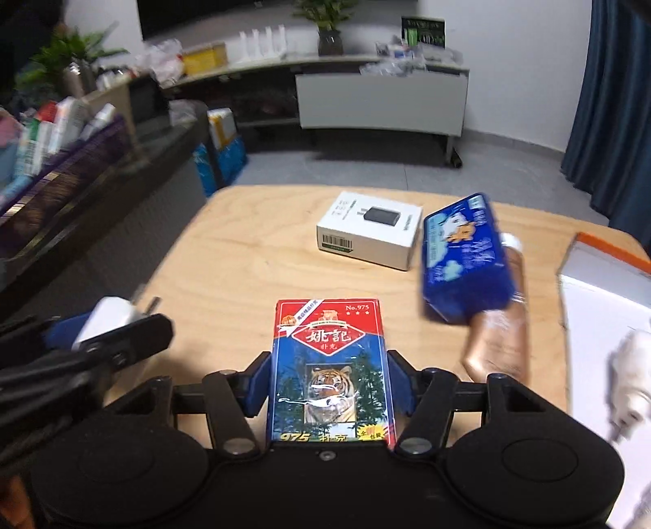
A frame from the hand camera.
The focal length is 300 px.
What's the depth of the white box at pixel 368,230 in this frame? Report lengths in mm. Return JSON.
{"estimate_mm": 228}
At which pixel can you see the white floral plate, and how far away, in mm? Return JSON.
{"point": null, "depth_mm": null}
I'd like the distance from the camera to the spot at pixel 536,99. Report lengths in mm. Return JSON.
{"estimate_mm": 1043}
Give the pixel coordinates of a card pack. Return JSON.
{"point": [330, 372]}
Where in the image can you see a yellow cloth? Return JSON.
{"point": null}
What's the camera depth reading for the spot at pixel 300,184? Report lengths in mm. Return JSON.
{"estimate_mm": 1074}
